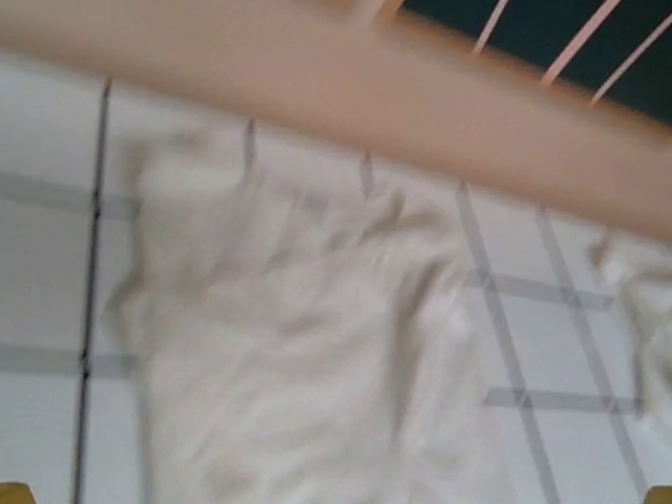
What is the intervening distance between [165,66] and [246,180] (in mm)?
91

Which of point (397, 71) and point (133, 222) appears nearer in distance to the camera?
point (133, 222)

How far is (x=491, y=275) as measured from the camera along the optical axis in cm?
49.5

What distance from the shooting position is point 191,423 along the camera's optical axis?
11.91 inches

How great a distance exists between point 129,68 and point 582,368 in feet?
1.334

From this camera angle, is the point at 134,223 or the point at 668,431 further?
the point at 668,431

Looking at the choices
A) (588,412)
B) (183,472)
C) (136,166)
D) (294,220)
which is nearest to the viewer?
(183,472)

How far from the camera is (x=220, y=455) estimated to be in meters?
0.301

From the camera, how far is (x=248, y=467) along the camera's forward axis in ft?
0.998

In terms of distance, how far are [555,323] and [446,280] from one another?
0.373ft

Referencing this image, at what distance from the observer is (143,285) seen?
0.334m

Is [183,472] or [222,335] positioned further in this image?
[222,335]

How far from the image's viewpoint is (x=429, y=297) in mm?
444

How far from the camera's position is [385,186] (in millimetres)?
490

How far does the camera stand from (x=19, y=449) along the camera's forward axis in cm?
25.7

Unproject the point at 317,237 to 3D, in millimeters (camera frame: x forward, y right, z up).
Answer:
(421, -13, 10)

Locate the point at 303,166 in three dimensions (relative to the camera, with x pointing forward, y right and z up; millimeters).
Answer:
(454, -24, 62)

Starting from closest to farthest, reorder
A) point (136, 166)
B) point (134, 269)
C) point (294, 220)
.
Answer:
point (134, 269) < point (136, 166) < point (294, 220)

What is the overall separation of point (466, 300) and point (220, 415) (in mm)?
225

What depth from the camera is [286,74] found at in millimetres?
432

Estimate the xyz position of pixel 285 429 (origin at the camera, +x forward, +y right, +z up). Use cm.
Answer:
(32.7, -2.8, -9.7)

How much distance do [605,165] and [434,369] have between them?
301 mm

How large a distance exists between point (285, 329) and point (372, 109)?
7.75 inches
